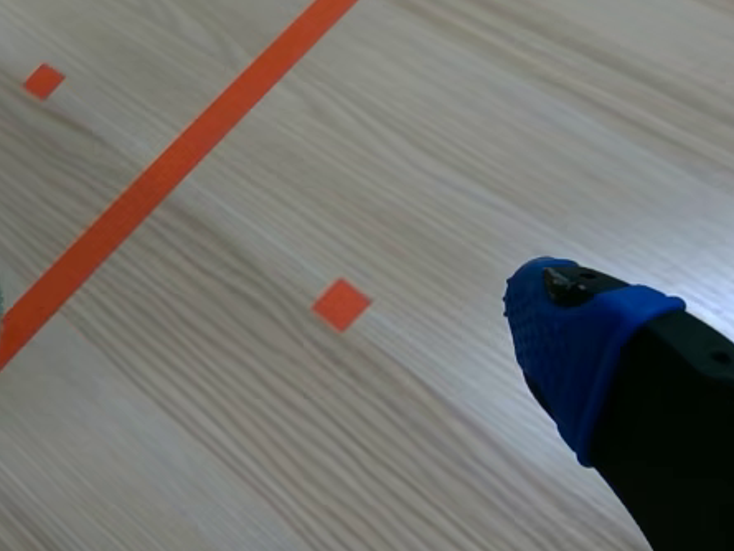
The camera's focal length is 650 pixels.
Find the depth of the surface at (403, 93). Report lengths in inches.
about 13.6in
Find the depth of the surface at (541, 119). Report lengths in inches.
about 13.3in
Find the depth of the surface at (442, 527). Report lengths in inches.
about 10.5in
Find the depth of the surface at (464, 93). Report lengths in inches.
about 13.6in
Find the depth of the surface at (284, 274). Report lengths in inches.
about 12.1in
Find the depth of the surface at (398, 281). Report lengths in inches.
about 12.0in
